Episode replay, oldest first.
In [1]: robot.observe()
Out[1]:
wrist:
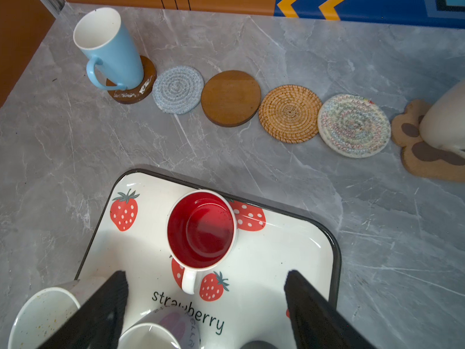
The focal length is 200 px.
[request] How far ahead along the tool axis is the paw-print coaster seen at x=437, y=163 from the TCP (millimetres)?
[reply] Roughly 187 mm.
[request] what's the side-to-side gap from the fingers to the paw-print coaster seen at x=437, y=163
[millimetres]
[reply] 330 mm right.
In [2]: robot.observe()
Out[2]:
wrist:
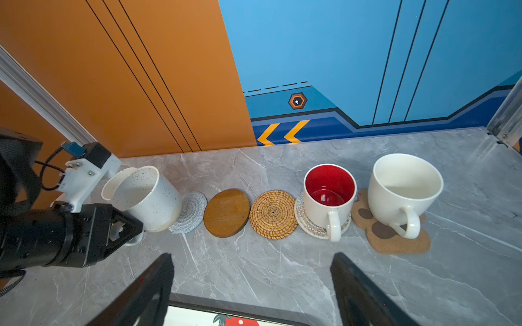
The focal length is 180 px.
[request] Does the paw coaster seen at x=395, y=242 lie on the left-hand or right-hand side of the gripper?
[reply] Right.
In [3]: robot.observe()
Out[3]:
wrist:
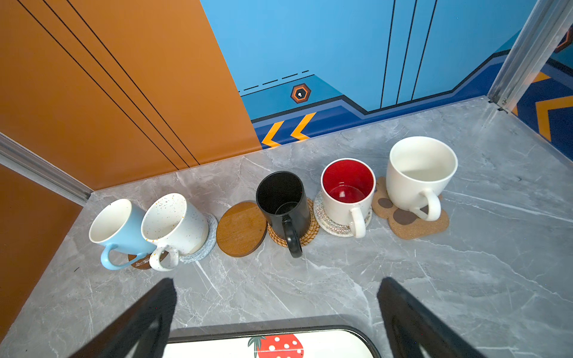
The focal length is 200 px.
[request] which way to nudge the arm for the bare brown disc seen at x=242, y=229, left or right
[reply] Left.
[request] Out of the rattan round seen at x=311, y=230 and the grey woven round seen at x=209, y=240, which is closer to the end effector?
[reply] The rattan round.
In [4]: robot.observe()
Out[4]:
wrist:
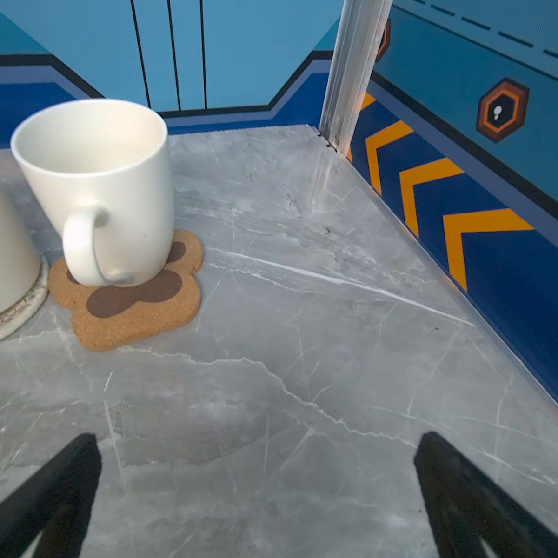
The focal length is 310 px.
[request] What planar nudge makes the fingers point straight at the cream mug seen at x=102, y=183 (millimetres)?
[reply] 79 mm left; 52 mm up.
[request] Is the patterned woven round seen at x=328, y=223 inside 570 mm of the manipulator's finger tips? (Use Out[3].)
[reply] Yep.
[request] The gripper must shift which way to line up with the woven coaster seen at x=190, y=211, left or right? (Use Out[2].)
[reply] Left.
